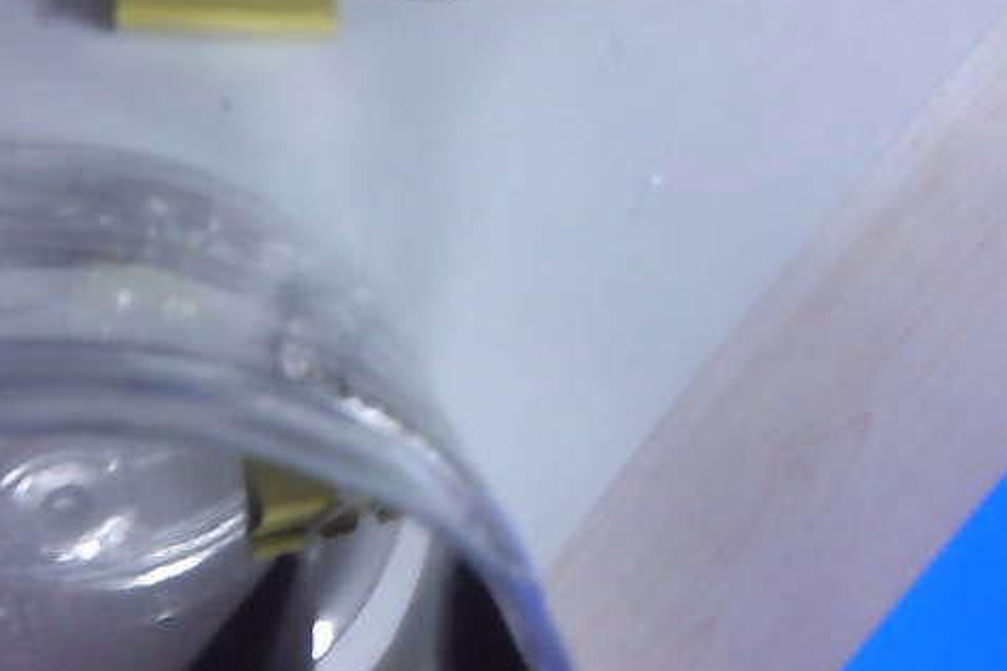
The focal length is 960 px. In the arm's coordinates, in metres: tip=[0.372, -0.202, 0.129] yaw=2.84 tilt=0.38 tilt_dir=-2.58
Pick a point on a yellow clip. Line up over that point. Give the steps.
Yellow clip: at (292, 502)
Where the gripper would land: (330, 393)
Gap right in the picture ≈ -0.006 m
Gap up in the picture ≈ -0.014 m
Picture right, in the arm's axes = (cos(yaw), sin(yaw)) = (cos(2.84), sin(2.84)) = (-0.955, 0.297)
Picture up, in the arm's axes = (-sin(yaw), cos(yaw)) = (-0.297, -0.955)
Move = gap right × picture right + gap up × picture up = -0.006 × (-0.955, 0.297) + (-0.014) × (-0.297, -0.955) = (0.010, 0.012) m
Goal = tip + move = (0.372, -0.202) + (0.010, 0.012) = (0.382, -0.190) m
Distance to move = √(0.010² + 0.012²) = 0.016 m
Lined up before moving (within 0.02 m)? 0.016 < 0.02, so yes
